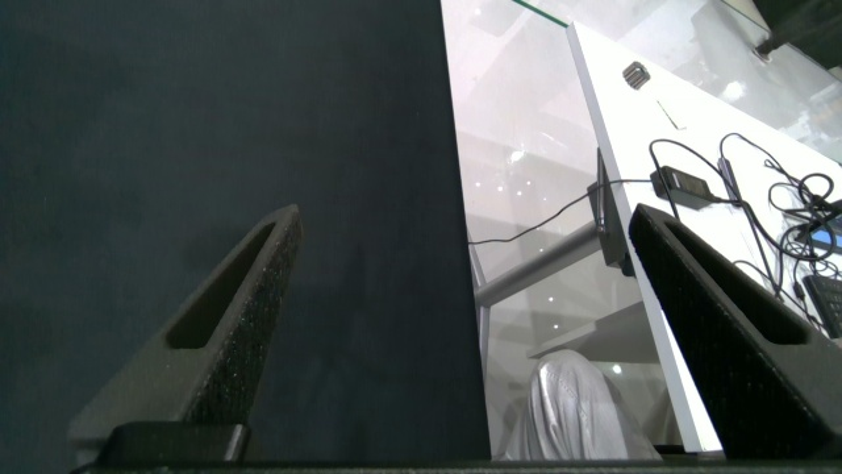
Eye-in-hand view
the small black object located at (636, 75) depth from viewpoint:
86.5 centimetres
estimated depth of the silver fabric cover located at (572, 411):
79.4 centimetres
